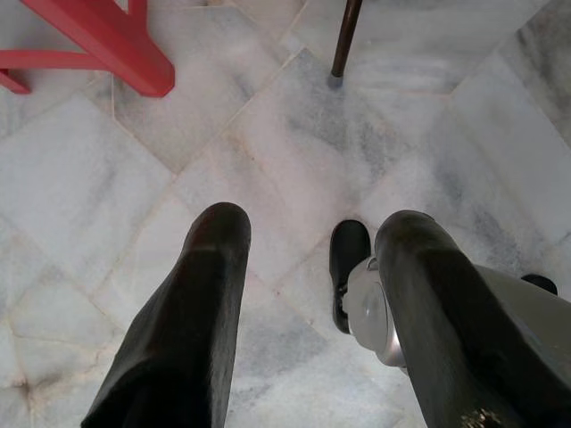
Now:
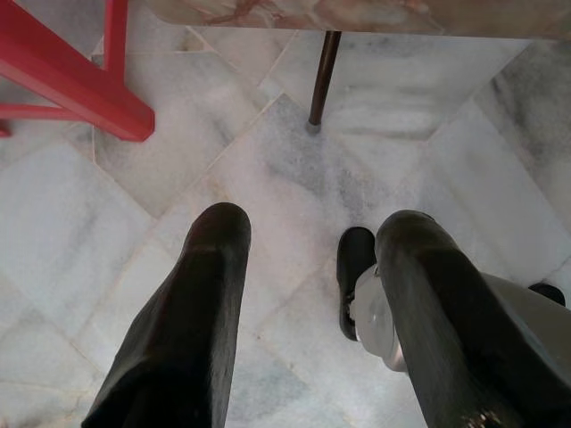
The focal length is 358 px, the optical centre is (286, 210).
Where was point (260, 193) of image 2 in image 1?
[281, 148]
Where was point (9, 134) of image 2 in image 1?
[28, 90]
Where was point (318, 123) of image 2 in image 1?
[340, 75]
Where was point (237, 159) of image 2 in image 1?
[258, 113]
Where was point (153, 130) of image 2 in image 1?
[173, 86]
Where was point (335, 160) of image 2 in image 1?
[356, 115]
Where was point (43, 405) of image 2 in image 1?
[63, 360]
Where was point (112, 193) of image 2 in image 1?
[132, 148]
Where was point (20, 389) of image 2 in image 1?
[41, 344]
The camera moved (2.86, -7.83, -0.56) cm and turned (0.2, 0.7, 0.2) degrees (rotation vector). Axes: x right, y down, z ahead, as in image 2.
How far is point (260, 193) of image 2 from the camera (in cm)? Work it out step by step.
Match in image 1: (281, 148)
Lens distortion: small
Corrected for the turn = (281, 148) rotated by (-0.2, -0.7, -0.2) degrees = (276, 149)
Shift in y = 149 - 193 = -44 px
Pixels from centre = 149 - 210 = -61 px
Depth = (focal length · move down - pixels from centre · move ahead) / shift = (358 · (-7.83) - (-61) · (-0.56)) / (-44) = (-2803.14 - 34.16) / (-44) = -2837.3 / (-44) = 64.5 cm
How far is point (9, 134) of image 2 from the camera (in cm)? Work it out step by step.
Match in image 1: (28, 90)
Lens distortion: small
Corrected for the turn = (28, 90) rotated by (-0.2, -0.7, -0.2) degrees = (21, 91)
Shift in y = 91 - 134 = -43 px
Pixels from centre = 91 - 210 = -119 px
Depth = (focal length · move down - pixels from centre · move ahead) / shift = (358 · (-7.83) - (-119) · (-0.56)) / (-43) = (-2803.14 - 66.64) / (-43) = -2869.78 / (-43) = 66.7 cm
